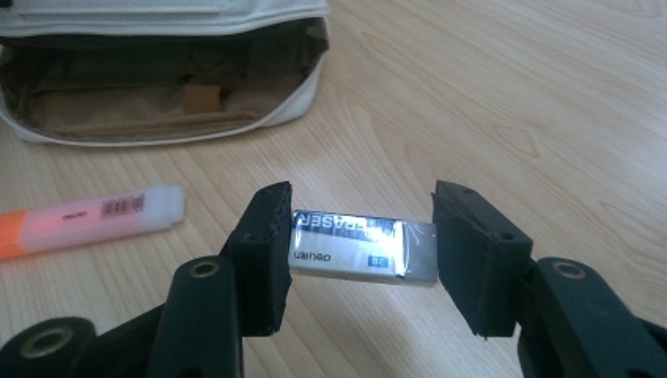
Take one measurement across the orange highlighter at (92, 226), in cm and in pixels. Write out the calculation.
Real size ~ 2.2 cm
Edge pixels: (87, 201), (95, 241)
Apparent size = sqrt((95 - 87)**2 + (241 - 201)**2) = 41 px
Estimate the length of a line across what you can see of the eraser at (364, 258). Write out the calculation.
Real size ~ 1.6 cm
Edge pixels: (362, 281), (368, 216)
Apparent size = sqrt((368 - 362)**2 + (281 - 216)**2) = 65 px
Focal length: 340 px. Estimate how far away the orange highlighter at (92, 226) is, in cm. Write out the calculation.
Distance = focal length * real size / apparent size = 340 * 2.2 / 41 = 18.2 cm
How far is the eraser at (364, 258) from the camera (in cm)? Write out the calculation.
Distance = focal length * real size / apparent size = 340 * 1.6 / 65 = 8.4 cm
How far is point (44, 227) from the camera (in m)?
0.18
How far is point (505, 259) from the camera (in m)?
0.07
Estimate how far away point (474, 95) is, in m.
0.22
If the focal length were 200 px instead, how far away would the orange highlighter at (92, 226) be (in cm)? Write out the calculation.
Distance = focal length * real size / apparent size = 200 * 2.2 / 41 = 10.7 cm
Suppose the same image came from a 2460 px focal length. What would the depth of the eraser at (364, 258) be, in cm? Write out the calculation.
Distance = focal length * real size / apparent size = 2460 * 1.6 / 65 = 60.6 cm
